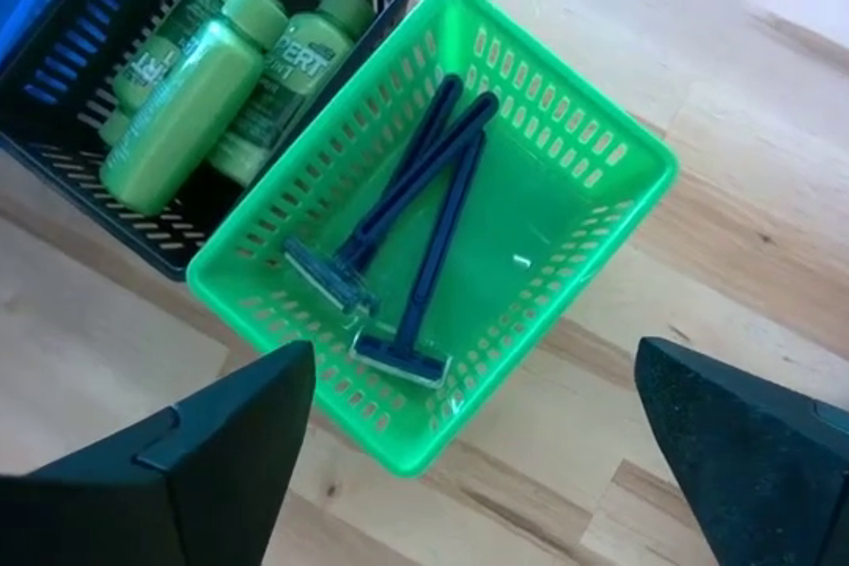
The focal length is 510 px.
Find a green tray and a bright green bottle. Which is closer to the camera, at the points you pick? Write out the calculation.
Green tray: pixel (576, 173), depth ~ 23.5 cm
Bright green bottle: pixel (184, 117), depth ~ 20.1 cm
Depths: 20.1 < 23.5
Closer to the camera: bright green bottle
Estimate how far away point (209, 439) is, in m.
0.066
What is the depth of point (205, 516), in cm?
6.5
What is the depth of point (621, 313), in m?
0.242
